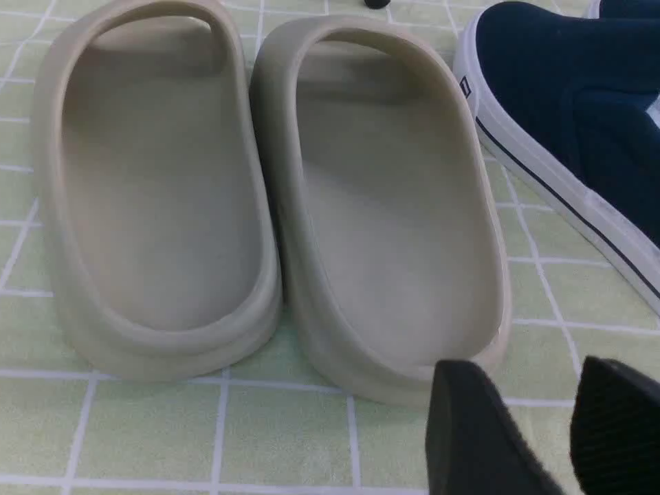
the point at <483, 458> camera distance: 8.8 cm
depth order the point at <216, 278> vs the point at <369, 198> - farther: the point at <369, 198>
the point at <441, 110> camera depth: 29.8 cm
the point at <606, 458> camera depth: 10.7 cm
the point at <498, 130> distance to camera: 35.3 cm
3D distance between the point at <483, 458> and the point at <441, 110>: 23.3 cm
